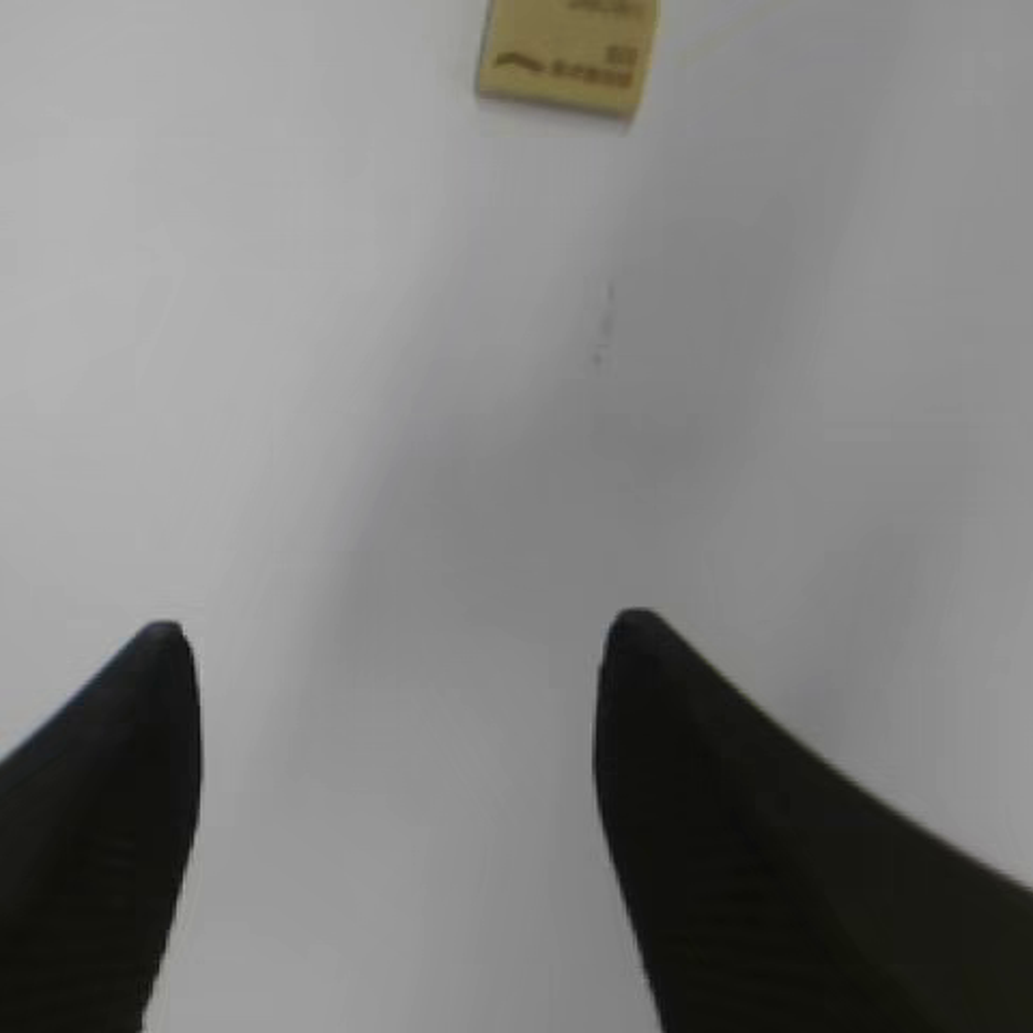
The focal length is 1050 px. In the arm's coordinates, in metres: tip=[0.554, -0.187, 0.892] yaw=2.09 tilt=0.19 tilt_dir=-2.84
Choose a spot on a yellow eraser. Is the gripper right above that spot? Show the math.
Yellow eraser: pixel (556, 52)
Spot straight below the gripper: (373, 471)
Gap right in the image ≈ 0.037 m
Gap up in the image ≈ 0.086 m
Image right, in the arm's axes = (cos(yaw), sin(yaw)) = (cos(2.09), sin(2.09)) = (-0.496, 0.868)
Image up, in the arm's axes = (-sin(yaw), cos(yaw)) = (-0.868, -0.496)
Move = gap right × image right + gap up × image up = 0.037 × (-0.496, 0.868) + 0.086 × (-0.868, -0.496) = (-0.093, -0.011) m
Target = tip + move = (0.554, -0.187) + (-0.093, -0.011) = (0.461, -0.198) m
Distance to move = √((-0.093)² + (-0.011)²) = 0.094 m
Lined up (within 0.02 m)? 0.094 ≥ 0.02, so no
